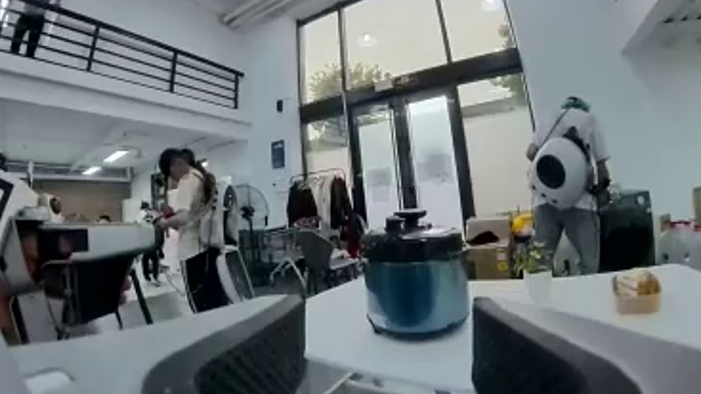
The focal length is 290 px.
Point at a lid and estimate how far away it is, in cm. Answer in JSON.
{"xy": [409, 241], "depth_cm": 58.4}
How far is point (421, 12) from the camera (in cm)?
419.5
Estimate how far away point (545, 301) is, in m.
0.665
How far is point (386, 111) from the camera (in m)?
4.286
